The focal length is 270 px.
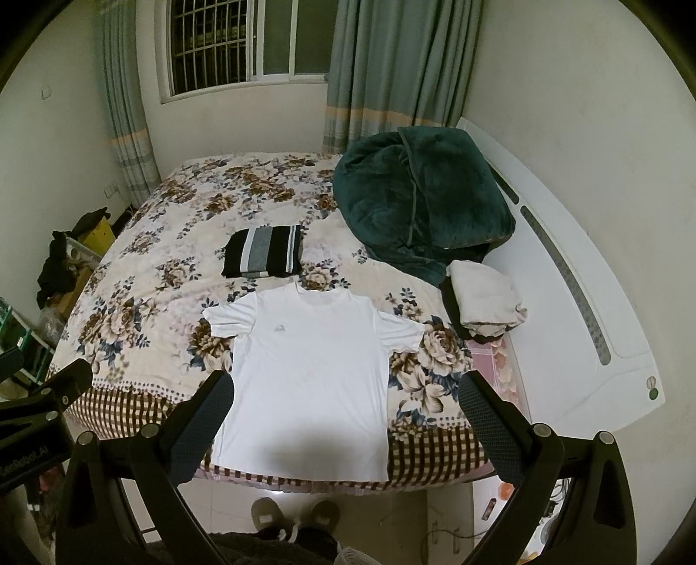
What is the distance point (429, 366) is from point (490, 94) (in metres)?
1.38

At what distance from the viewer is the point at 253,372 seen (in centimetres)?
67.0

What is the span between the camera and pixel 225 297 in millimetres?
821

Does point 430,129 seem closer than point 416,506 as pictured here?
No

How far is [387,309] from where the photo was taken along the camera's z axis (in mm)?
851

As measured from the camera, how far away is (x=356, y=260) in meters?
0.98

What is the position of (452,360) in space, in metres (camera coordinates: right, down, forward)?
(0.328, 0.204, 0.750)

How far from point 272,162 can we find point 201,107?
0.84 meters

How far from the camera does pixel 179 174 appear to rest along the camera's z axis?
4.405 feet

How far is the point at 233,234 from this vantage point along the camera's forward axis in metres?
1.01

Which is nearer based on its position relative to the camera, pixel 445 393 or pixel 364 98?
pixel 445 393

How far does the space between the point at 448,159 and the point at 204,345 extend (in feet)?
3.75

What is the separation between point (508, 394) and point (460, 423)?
21.8cm

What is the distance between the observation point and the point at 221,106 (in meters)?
1.39

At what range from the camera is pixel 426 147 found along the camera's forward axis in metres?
1.00

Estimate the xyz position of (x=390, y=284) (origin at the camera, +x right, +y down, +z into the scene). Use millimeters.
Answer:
(159, -32, 923)

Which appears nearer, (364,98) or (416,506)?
(416,506)
